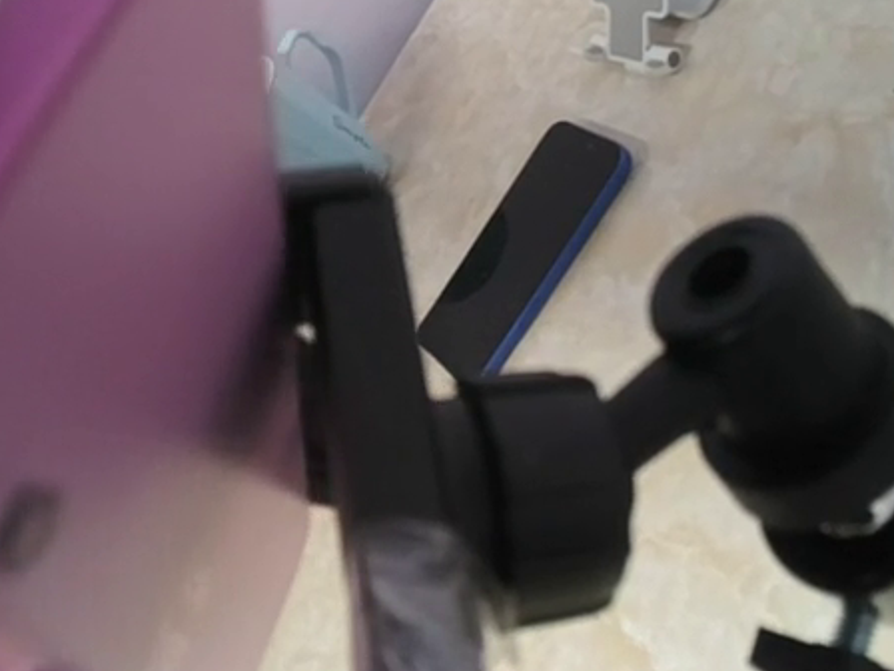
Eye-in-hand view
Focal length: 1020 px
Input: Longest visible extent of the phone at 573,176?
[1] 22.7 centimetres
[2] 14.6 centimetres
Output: [2]
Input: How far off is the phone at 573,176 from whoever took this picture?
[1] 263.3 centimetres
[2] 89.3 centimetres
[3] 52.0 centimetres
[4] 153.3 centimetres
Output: [3]
